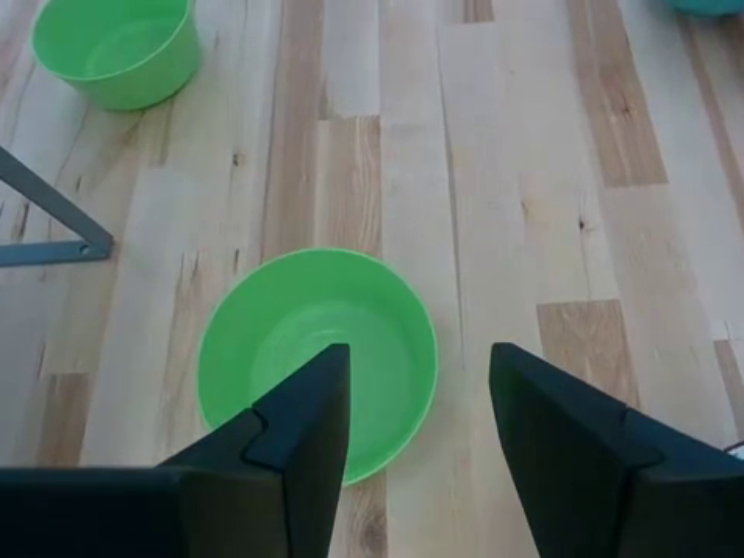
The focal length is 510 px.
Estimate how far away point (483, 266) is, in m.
0.303
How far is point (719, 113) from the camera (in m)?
0.325
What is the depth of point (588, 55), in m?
0.355
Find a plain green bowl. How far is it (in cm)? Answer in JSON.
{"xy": [114, 41], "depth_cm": 41.1}
